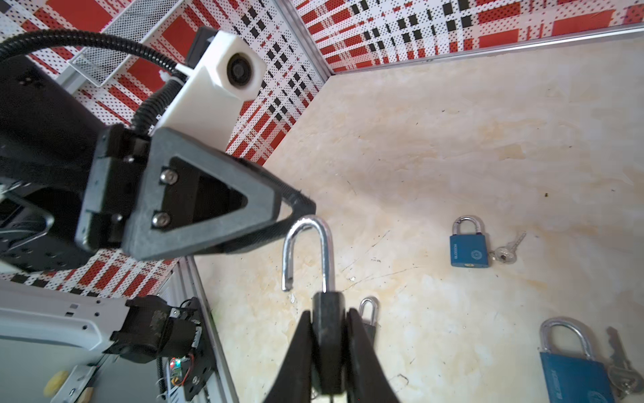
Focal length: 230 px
Prompt: which of point [164, 143] and the padlock at pixel [327, 334] does the camera see from farther away
Response: point [164, 143]

Prompt: What depth does the camera see point [594, 230] at? In centimetres, please. Leave out the unit.
Response: 22.5

Prompt: Estimate how far from the lens point [590, 244] is. In centimetres, please. Leave out the unit.
Response: 22.1

